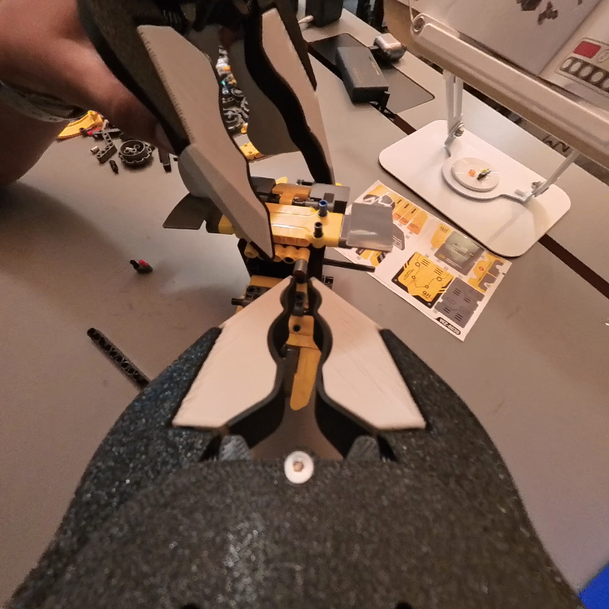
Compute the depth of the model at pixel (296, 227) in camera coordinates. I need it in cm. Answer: 15.0
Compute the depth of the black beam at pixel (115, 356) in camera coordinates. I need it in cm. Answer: 22.6
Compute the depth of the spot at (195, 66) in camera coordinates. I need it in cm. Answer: 10.8
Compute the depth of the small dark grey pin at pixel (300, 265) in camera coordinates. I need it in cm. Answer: 15.0
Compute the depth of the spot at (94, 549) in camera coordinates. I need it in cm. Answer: 4.1
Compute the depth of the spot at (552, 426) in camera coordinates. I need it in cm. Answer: 22.6
